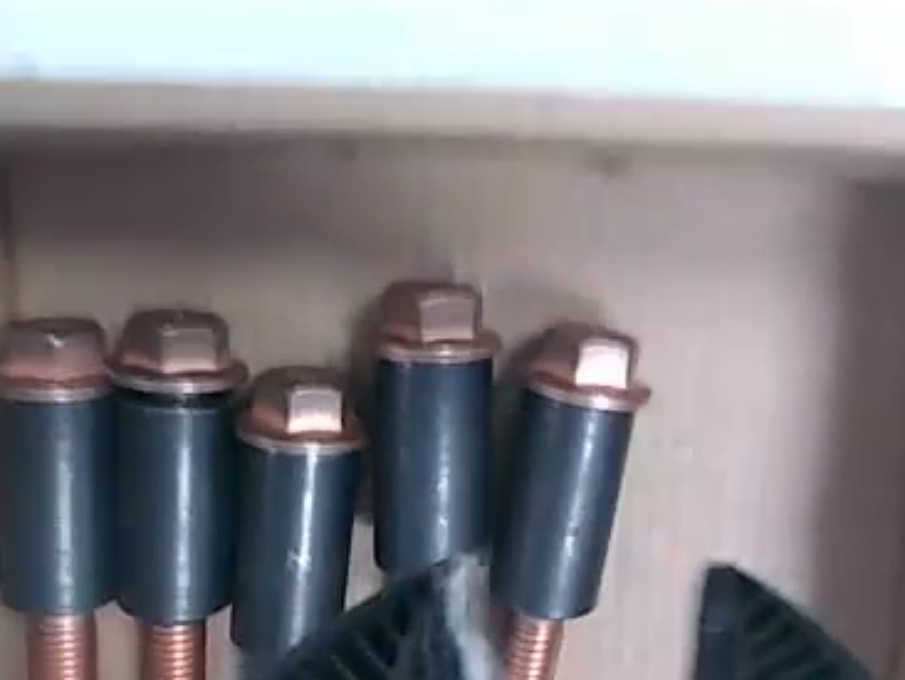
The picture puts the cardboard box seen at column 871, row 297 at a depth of 185 mm.
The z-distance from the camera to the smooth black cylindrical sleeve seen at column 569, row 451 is 170 mm.
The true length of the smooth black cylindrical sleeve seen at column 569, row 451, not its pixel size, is 34 mm.
